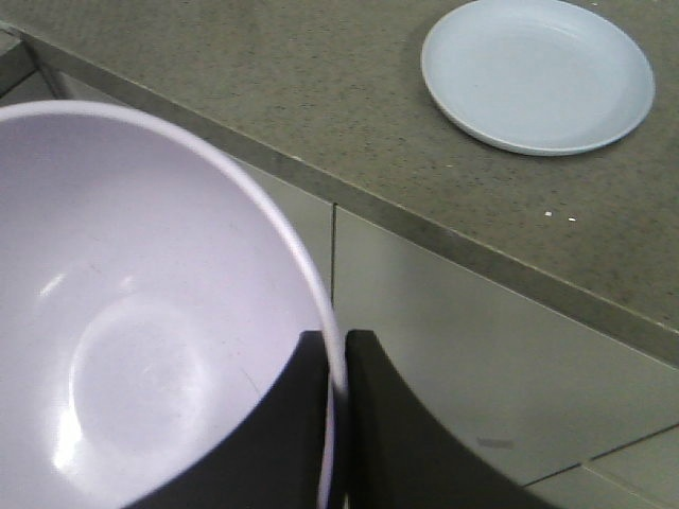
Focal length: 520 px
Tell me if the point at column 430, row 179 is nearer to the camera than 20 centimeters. no
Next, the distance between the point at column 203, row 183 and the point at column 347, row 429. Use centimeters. 7.9 centimeters
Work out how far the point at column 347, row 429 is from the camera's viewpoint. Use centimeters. 9.9 centimeters, roughly.
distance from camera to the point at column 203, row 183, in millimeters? Roughly 145 millimeters.
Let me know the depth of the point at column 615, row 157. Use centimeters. It's about 48.0 centimeters away.
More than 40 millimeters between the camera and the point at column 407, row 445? yes
